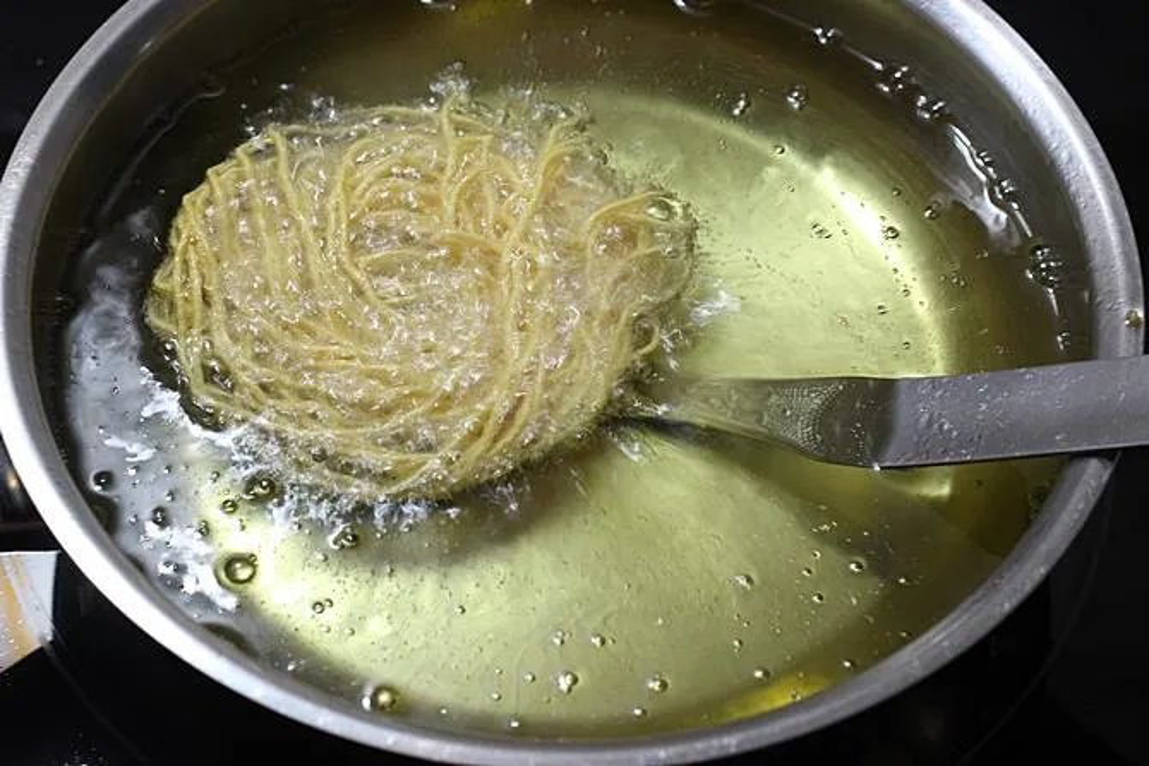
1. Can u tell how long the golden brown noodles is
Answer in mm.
123 mm
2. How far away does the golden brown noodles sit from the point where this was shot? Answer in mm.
406 mm
